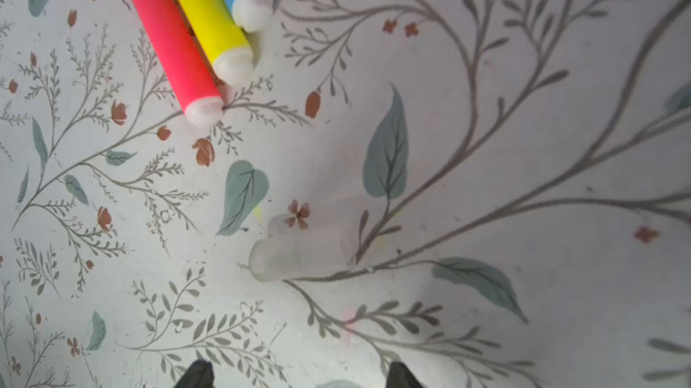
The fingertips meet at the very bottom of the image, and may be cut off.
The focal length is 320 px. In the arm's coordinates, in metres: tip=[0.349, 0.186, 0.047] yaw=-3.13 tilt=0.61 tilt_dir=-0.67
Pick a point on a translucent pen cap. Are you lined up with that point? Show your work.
Translucent pen cap: at (300, 249)
Going straight down, the gripper lands at: (333, 333)
Gap right in the image ≈ -0.013 m
Gap up in the image ≈ 0.028 m
Image right, in the arm's axes = (cos(yaw), sin(yaw)) = (cos(-3.13), sin(-3.13)) = (-1.000, -0.012)
Image up, in the arm's axes = (-sin(yaw), cos(yaw)) = (0.012, -1.000)
Move = gap right * image right + gap up * image up = -0.013 * (-1.000, -0.012) + 0.028 * (0.012, -1.000) = (0.013, -0.028) m
Goal = tip + move = (0.349, 0.186) + (0.013, -0.028) = (0.362, 0.158) m
Length of the move = sqrt(0.013^2 + (-0.028)^2) = 0.031 m
Lined up (within 0.02 m)? 0.031 >= 0.02, so no
